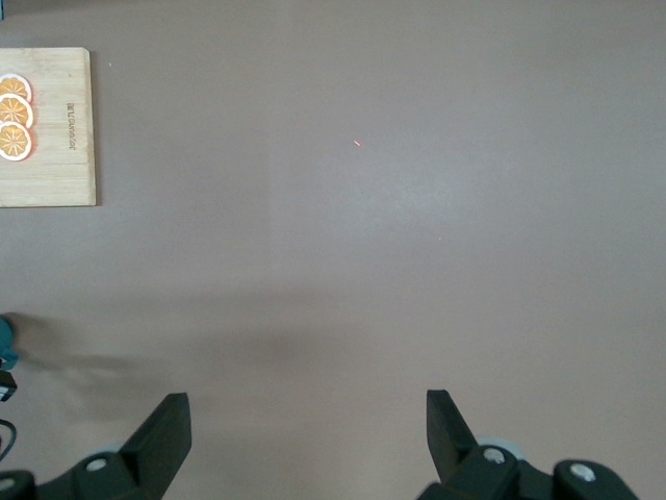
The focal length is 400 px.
> I want to know how far the point at <138, 117> is from the camera. (Unit: m)
~0.623 meters.
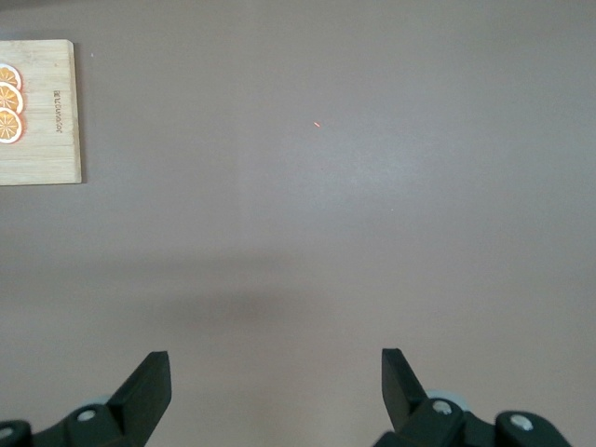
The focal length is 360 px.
> I want to know how far the point at <525, 331> is from the camera. (Unit: m)
~0.637 meters.
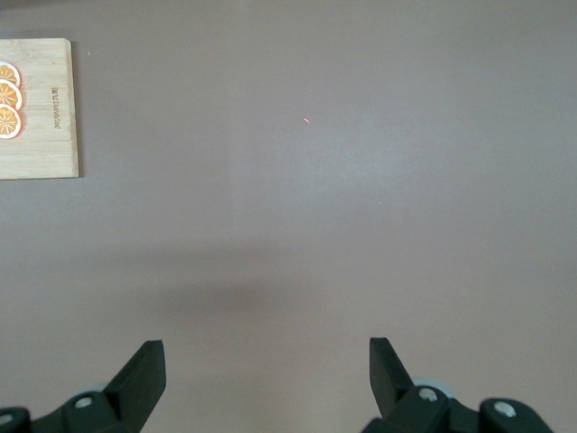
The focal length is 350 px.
> I want to know how far the point at <44, 243> is from the camera. (Unit: m)
~0.634 meters.
